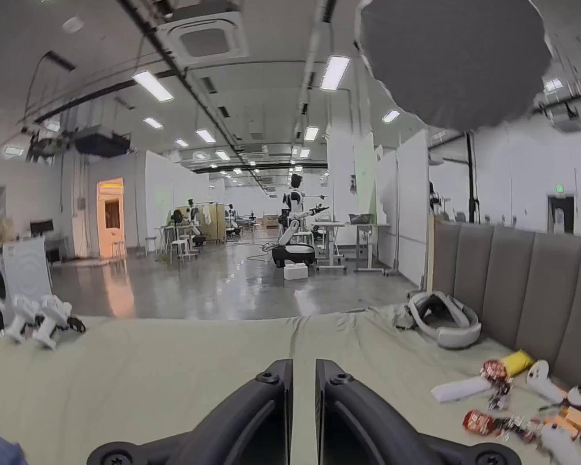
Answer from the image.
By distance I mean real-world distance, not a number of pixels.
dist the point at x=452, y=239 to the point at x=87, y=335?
approx. 55.8 inches
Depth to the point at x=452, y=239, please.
approx. 31.5 inches
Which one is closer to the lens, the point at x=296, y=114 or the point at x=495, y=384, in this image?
the point at x=495, y=384
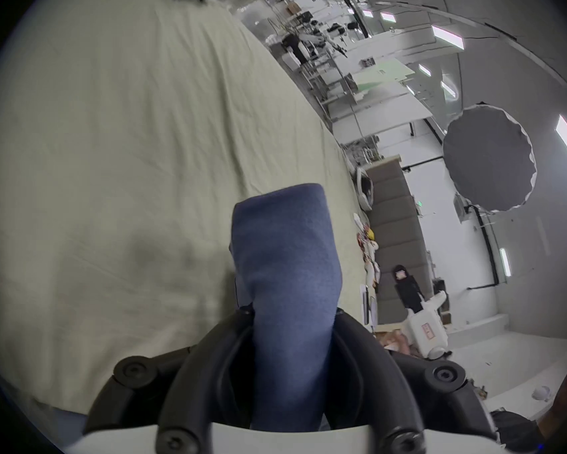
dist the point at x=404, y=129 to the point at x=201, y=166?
approx. 400.4 inches
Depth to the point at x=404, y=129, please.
approx. 279.2 inches
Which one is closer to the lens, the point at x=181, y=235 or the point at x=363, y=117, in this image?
the point at x=181, y=235
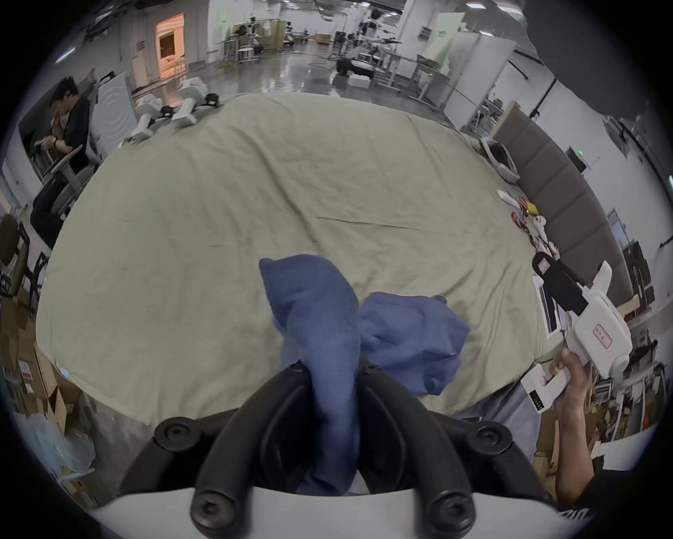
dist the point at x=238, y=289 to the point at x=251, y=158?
approx. 12.7 inches
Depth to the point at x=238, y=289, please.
approx. 10.7 inches
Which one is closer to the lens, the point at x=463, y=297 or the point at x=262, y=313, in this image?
the point at x=262, y=313
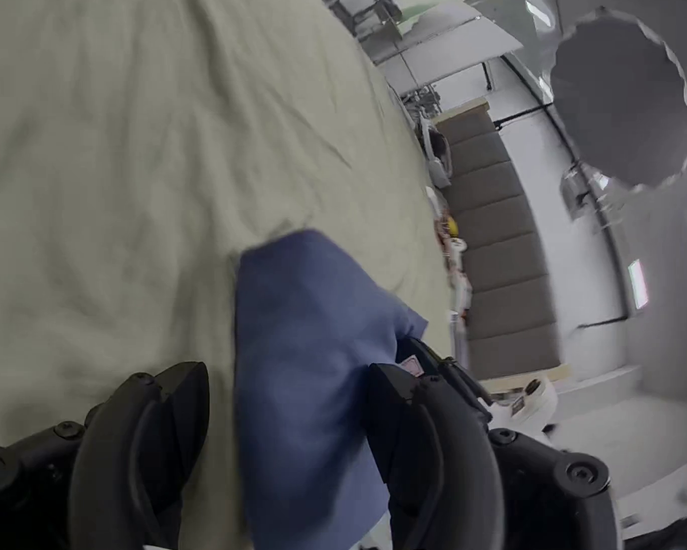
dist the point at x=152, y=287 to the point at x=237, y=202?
approx. 2.6 inches
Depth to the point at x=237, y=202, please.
approx. 5.4 inches
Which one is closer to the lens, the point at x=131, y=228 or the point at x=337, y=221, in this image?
the point at x=131, y=228
